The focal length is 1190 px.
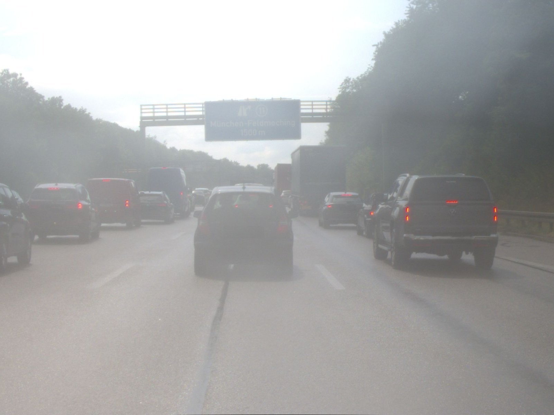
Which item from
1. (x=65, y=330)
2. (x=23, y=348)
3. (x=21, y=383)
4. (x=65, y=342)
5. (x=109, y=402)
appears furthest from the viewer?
(x=65, y=330)

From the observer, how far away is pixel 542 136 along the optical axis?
58.7 metres

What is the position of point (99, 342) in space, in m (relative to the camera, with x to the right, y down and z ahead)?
(-1.75, 1.32, 11.68)

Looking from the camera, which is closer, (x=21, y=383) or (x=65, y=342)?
(x=21, y=383)

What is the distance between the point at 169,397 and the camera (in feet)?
28.6

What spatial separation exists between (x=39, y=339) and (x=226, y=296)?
532 centimetres

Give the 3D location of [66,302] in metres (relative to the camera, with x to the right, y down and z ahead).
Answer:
(-2.80, 1.25, 15.72)

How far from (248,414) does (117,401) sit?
100 cm

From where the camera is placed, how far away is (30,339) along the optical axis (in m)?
11.8

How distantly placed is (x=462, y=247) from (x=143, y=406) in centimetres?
1387

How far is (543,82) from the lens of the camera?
5435 centimetres

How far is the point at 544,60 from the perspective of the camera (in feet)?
183

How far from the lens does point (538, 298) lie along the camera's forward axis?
16.8 m

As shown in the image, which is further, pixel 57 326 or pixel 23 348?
pixel 57 326

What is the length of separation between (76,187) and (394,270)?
13.4 m

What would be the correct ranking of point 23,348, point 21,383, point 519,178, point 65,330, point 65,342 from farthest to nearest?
point 519,178 → point 65,330 → point 65,342 → point 23,348 → point 21,383

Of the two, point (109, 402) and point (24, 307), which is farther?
point (24, 307)

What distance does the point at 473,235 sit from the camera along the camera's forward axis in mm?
21382

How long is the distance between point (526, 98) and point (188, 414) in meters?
53.4

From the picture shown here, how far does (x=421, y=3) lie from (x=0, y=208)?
62.3 metres

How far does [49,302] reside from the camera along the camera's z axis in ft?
51.6

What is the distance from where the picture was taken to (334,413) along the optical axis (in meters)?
8.09

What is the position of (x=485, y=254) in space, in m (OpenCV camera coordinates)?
(3.76, 0.85, 21.38)
